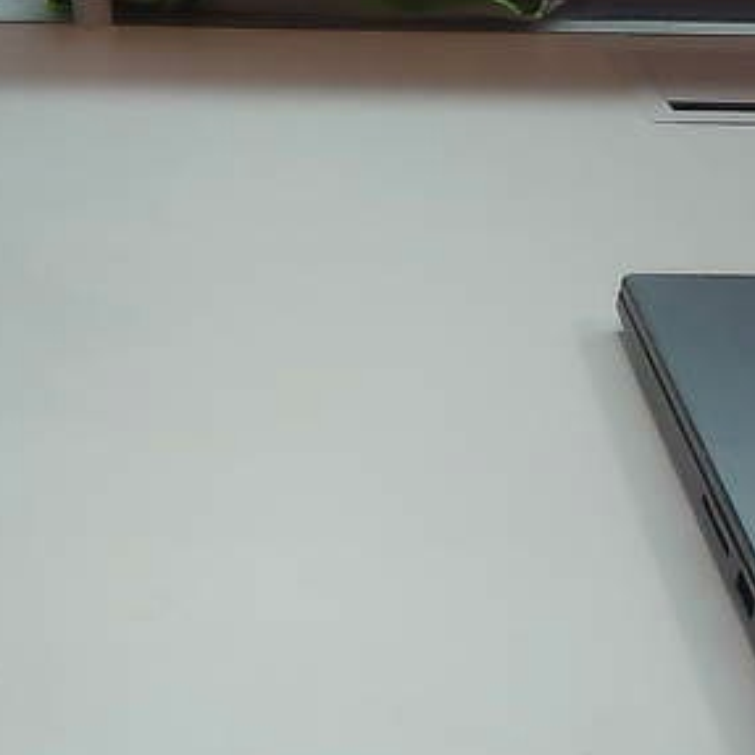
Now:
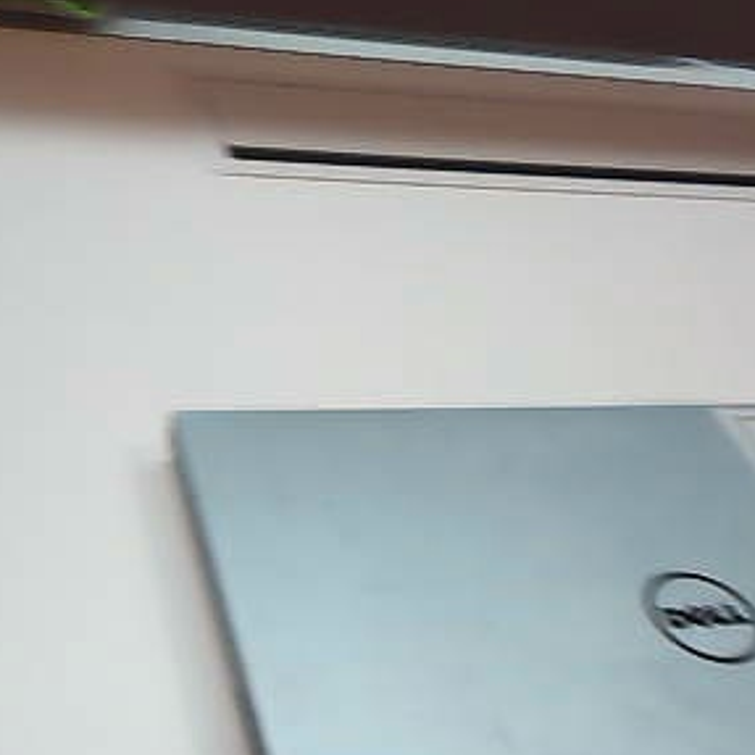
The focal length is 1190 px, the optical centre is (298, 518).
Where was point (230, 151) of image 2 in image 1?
[668, 105]
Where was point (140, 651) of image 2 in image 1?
[595, 472]
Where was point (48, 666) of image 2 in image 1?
[504, 477]
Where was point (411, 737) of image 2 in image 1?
out of view
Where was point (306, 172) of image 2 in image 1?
[752, 120]
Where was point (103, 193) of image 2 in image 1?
[546, 140]
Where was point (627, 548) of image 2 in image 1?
out of view
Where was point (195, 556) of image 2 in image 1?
[650, 404]
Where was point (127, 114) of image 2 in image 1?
[567, 85]
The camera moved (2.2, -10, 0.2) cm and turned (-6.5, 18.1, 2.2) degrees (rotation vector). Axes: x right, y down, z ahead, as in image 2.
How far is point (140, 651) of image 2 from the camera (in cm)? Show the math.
Match in image 1: (595, 472)
Lens distortion: small
Without the rotation = (595, 472) rotated by (6.5, -18.1, -2.2) degrees = (209, 334)
Parallax in y = 334 - 651 = -317 px
Pixels from centre = 334 - 518 = -184 px
Depth = (focal length * move down - pixels from centre * move ahead) / parallax = (1190 * (-10) - (-184) * 0.2) / (-317) = (-11900 - (-36.8)) / (-317) = -11863.2 / (-317) = 37.4 cm
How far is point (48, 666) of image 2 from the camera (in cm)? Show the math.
Match in image 1: (504, 477)
Lens distortion: small
Without the rotation = (504, 477) rotated by (6.5, -18.1, -2.2) degrees = (120, 339)
Parallax in y = 339 - 666 = -327 px
Pixels from centre = 339 - 518 = -179 px
Depth = (focal length * move down - pixels from centre * move ahead) / parallax = (1190 * (-10) - (-179) * 0.2) / (-327) = (-11900 - (-35.8)) / (-327) = -11864.2 / (-327) = 36.3 cm
